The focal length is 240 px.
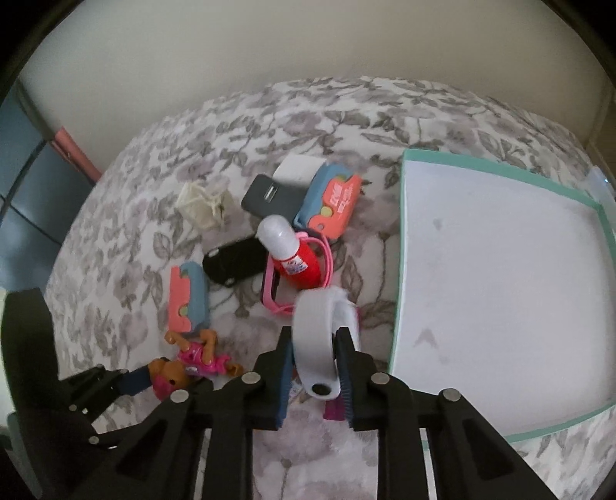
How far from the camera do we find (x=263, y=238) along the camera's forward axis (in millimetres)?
130

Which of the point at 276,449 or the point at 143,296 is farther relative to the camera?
the point at 143,296

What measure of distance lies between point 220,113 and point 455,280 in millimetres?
512

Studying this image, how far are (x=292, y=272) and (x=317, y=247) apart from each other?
38mm

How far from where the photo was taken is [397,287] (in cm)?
17.3

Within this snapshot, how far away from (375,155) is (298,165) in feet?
0.290

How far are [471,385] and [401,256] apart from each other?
0.109 metres

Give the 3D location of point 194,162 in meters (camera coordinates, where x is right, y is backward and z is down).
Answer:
(-0.190, -0.319, -0.176)

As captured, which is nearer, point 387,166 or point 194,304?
point 194,304

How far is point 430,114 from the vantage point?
0.821 feet

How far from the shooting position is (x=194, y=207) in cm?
20.7

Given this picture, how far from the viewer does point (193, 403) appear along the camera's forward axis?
0.062m

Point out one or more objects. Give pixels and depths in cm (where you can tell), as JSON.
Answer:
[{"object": "toy dog", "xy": [193, 358], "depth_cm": 16.0}, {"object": "teal box", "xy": [400, 231]}, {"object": "white looped band", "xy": [312, 331]}]

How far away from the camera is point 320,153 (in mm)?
253

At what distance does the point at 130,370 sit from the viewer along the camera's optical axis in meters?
0.193

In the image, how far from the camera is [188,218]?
0.220m

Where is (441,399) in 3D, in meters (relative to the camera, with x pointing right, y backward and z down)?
(0.043, -0.062, 0.043)
